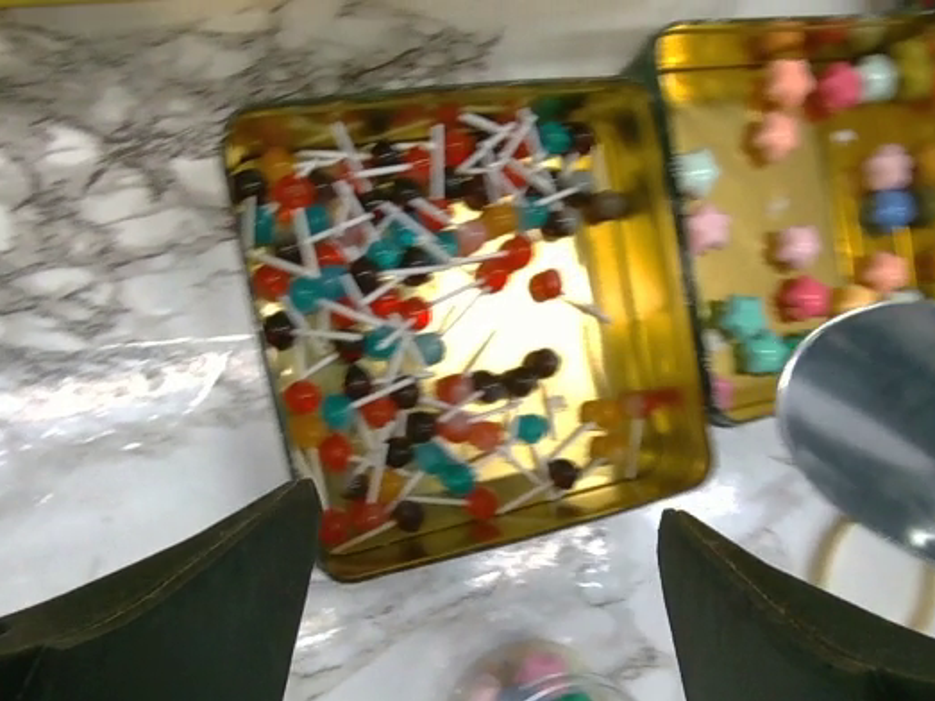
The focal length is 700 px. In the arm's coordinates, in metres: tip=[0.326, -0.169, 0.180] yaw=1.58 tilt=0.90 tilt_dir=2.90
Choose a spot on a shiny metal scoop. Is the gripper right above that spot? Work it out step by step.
Shiny metal scoop: pixel (926, 412)
Spot straight below the gripper: (386, 478)
Offset right in the picture ≈ 0.090 m
Offset up in the picture ≈ 0.023 m
Picture right, in the arm's axes = (cos(yaw), sin(yaw)) = (cos(1.58), sin(1.58)) = (-0.009, 1.000)
Picture up, in the arm's axes = (-sin(yaw), cos(yaw)) = (-1.000, -0.009)
Move = offset right * picture right + offset up * picture up = 0.090 * (-0.009, 1.000) + 0.023 * (-1.000, -0.009) = (-0.024, 0.090) m
Goal = tip + move = (0.326, -0.169) + (-0.024, 0.090) = (0.302, -0.079) m
Length of the move = sqrt((-0.024)^2 + 0.090^2) = 0.093 m
Lined up (within 0.02 m)? 0.093 >= 0.02, so no
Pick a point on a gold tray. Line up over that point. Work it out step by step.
Gold tray: pixel (621, 267)
Spot straight below the gripper: (386, 478)
Offset right in the picture ≈ 0.112 m
Offset up in the picture ≈ 0.096 m
Picture right, in the arm's axes = (cos(yaw), sin(yaw)) = (cos(1.58), sin(1.58)) = (-0.009, 1.000)
Picture up, in the arm's axes = (-sin(yaw), cos(yaw)) = (-1.000, -0.009)
Move = offset right * picture right + offset up * picture up = 0.112 * (-0.009, 1.000) + 0.096 * (-1.000, -0.009) = (-0.097, 0.111) m
Goal = tip + move = (0.326, -0.169) + (-0.097, 0.111) = (0.229, -0.058) m
Length of the move = sqrt((-0.097)^2 + 0.111^2) = 0.147 m
Lined up before the move (within 0.02 m)? 0.147 >= 0.02, so no
